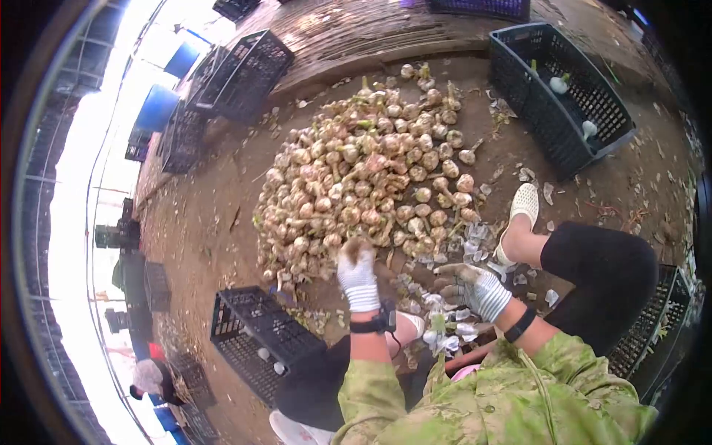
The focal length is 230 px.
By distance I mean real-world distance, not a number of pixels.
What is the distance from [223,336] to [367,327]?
2.872ft

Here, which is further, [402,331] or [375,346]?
[402,331]

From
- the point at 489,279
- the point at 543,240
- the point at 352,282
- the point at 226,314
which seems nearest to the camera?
the point at 489,279

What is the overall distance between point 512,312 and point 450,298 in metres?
0.126

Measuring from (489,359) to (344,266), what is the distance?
328 mm

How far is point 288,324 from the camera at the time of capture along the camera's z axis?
79.9 centimetres

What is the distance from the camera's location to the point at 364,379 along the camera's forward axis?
1.033 feet

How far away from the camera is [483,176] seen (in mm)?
597

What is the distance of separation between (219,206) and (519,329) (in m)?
1.372

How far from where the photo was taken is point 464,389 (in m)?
0.259

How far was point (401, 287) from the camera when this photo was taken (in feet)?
2.226

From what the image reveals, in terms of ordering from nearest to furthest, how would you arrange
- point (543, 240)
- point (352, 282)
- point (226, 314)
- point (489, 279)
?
point (489, 279) → point (352, 282) → point (543, 240) → point (226, 314)

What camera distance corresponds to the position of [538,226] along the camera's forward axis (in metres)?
0.549

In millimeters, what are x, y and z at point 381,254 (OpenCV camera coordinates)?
(49, 80, 700)

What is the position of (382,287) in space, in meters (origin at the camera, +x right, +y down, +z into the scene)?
(0.054, 0.193, 0.720)

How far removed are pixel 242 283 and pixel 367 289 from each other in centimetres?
86.0

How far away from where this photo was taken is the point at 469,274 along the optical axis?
34.8 cm

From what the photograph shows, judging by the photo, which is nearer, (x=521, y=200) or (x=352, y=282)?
(x=352, y=282)

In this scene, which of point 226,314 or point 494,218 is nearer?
point 494,218

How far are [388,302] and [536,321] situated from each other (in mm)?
286

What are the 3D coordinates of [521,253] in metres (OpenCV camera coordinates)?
(0.407, 0.067, 0.493)

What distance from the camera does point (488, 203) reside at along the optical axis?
0.603m

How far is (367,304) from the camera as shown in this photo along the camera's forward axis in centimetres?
37.8
